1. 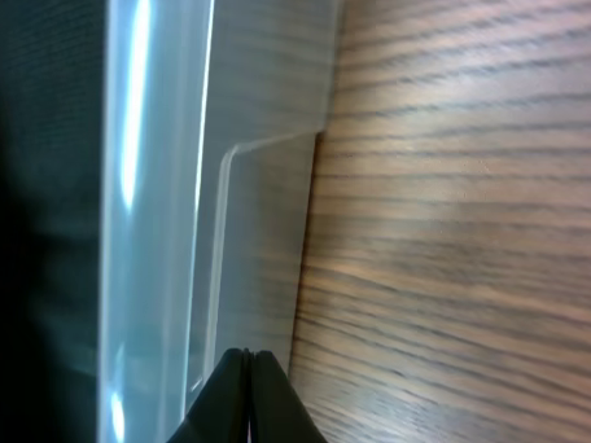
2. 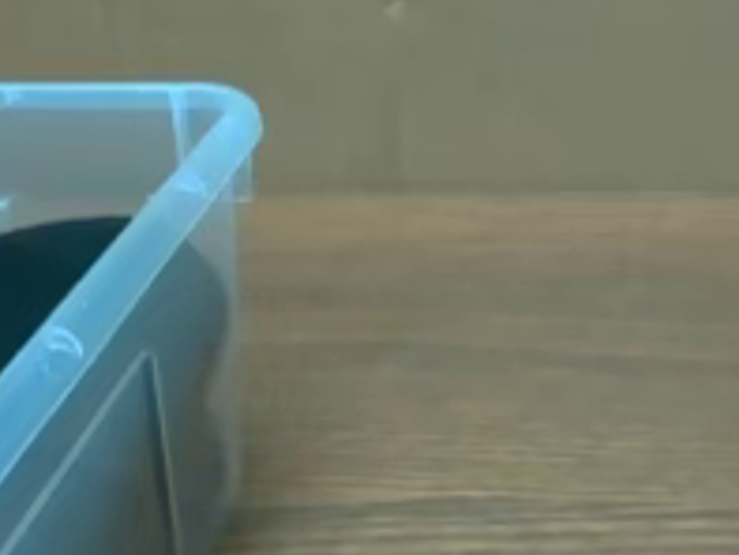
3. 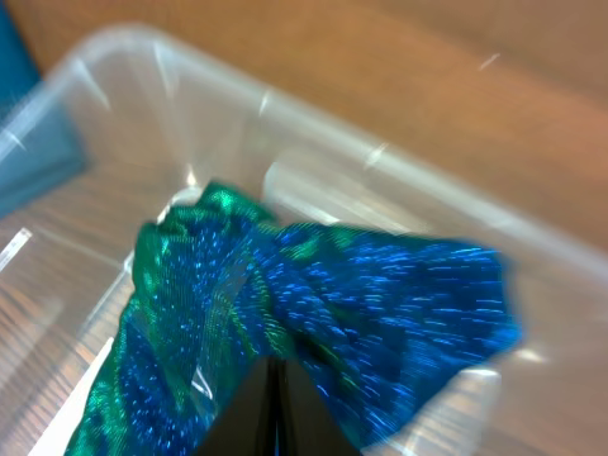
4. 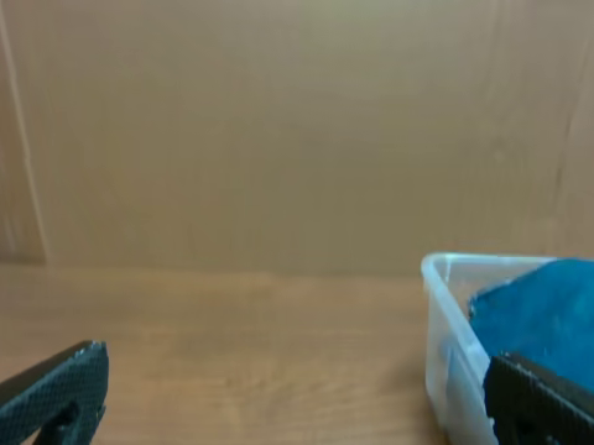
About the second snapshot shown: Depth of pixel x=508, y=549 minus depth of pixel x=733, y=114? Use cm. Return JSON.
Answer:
{"result_cm": -22.2}
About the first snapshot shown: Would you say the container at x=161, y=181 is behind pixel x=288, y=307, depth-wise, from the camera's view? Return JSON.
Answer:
{"result": false}
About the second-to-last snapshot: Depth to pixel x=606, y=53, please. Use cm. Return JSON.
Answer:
{"result_cm": 32.5}
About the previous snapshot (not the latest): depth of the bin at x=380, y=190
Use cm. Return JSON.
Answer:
{"result_cm": 17.8}
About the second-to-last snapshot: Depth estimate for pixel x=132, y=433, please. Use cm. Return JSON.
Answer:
{"result_cm": 17.8}
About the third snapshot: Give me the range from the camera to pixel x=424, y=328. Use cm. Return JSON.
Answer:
{"result_cm": 16.4}
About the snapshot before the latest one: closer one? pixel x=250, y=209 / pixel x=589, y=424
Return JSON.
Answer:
{"result": "pixel x=250, y=209"}
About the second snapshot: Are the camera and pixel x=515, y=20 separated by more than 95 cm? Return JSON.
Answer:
{"result": false}
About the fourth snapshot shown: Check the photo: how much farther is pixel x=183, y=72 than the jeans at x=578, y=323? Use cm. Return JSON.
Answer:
{"result_cm": 28.5}
